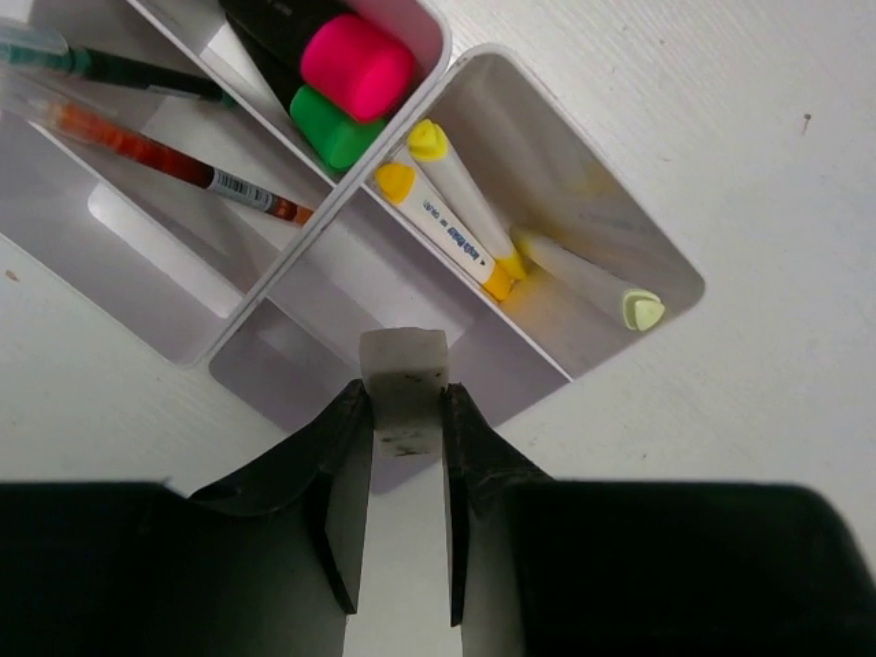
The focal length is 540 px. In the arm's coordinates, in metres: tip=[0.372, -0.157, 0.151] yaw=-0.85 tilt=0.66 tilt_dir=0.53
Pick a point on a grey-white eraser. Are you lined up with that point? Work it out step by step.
Grey-white eraser: at (403, 383)
Spot straight below the gripper: (408, 394)
Gap right in the picture ≈ -0.003 m
Gap up in the picture ≈ 0.007 m
Picture right, in the arm's axes = (cos(yaw), sin(yaw)) = (cos(-0.85), sin(-0.85)) = (0.660, -0.751)
Picture up, in the arm's axes = (-sin(yaw), cos(yaw)) = (0.751, 0.660)
Move = gap right * picture right + gap up * picture up = -0.003 * (0.660, -0.751) + 0.007 * (0.751, 0.660) = (0.003, 0.007) m
Target = tip + move = (0.372, -0.157) + (0.003, 0.007) = (0.375, -0.150) m
Length of the move = sqrt(0.003^2 + 0.007^2) = 0.008 m
Lined up (within 0.02 m)? 0.008 < 0.02, so yes
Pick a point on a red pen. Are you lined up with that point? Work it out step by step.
Red pen: at (178, 158)
Spot straight below the gripper: (408, 394)
Gap right in the picture ≈ -0.076 m
Gap up in the picture ≈ 0.068 m
Picture right, in the arm's axes = (cos(yaw), sin(yaw)) = (cos(-0.85), sin(-0.85)) = (0.660, -0.751)
Picture up, in the arm's axes = (-sin(yaw), cos(yaw)) = (0.751, 0.660)
Move = gap right * picture right + gap up * picture up = -0.076 * (0.660, -0.751) + 0.068 * (0.751, 0.660) = (0.001, 0.102) m
Target = tip + move = (0.372, -0.157) + (0.001, 0.102) = (0.373, -0.055) m
Length of the move = sqrt(0.001^2 + 0.102^2) = 0.102 m
Lined up (within 0.02 m)? 0.102 >= 0.02, so no
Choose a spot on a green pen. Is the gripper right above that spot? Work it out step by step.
Green pen: at (110, 66)
Spot straight below the gripper: (408, 394)
Gap right in the picture ≈ -0.090 m
Gap up in the picture ≈ 0.095 m
Picture right, in the arm's axes = (cos(yaw), sin(yaw)) = (cos(-0.85), sin(-0.85)) = (0.660, -0.751)
Picture up, in the arm's axes = (-sin(yaw), cos(yaw)) = (0.751, 0.660)
Move = gap right * picture right + gap up * picture up = -0.090 * (0.660, -0.751) + 0.095 * (0.751, 0.660) = (0.012, 0.130) m
Target = tip + move = (0.372, -0.157) + (0.012, 0.130) = (0.384, -0.027) m
Length of the move = sqrt(0.012^2 + 0.130^2) = 0.131 m
Lined up (within 0.02 m)? 0.131 >= 0.02, so no
